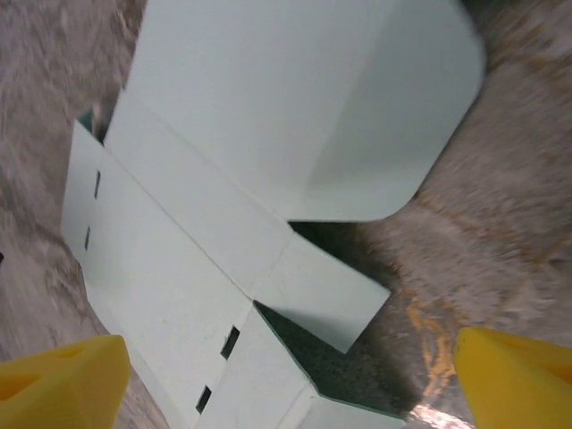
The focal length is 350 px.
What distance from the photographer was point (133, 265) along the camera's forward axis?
21.3 centimetres

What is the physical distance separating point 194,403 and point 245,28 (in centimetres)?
19.1

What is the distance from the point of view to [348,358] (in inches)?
6.15

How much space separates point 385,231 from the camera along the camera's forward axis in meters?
0.142

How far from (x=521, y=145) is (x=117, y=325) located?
0.258 metres

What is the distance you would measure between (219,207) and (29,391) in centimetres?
10.8

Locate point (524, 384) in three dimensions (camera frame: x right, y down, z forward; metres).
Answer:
(0.047, 0.034, 0.069)

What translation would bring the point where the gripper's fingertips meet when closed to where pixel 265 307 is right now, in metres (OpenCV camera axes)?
(-0.010, 0.005, 0.058)

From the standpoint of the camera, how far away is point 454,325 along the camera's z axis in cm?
12.8

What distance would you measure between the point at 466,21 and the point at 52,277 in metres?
0.431

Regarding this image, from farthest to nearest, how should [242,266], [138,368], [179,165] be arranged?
[138,368] → [179,165] → [242,266]

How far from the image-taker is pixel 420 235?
13.4 cm

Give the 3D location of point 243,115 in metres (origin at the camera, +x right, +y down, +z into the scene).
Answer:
(-0.019, -0.044, 0.154)

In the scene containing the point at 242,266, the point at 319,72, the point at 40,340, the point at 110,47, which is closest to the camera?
the point at 319,72

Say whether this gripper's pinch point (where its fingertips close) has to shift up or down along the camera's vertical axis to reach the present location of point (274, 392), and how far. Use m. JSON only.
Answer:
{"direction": "down", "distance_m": 0.038}

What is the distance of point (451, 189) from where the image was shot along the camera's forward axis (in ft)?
0.414

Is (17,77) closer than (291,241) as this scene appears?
No

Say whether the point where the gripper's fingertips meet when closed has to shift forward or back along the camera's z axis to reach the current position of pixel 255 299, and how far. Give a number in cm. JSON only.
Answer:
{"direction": "forward", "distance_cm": 6.0}

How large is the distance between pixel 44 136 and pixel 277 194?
34.3 cm

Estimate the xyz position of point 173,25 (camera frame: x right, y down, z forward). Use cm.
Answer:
(-5.8, -9.7, 17.7)

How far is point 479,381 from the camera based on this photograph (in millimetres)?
84

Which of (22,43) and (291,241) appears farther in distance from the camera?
(22,43)

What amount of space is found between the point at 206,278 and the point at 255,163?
6.2 cm

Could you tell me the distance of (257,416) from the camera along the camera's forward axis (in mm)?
152

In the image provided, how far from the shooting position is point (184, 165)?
17.8 cm

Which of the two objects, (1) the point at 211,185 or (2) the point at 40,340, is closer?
(1) the point at 211,185

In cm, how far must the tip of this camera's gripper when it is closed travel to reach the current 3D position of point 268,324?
5.4
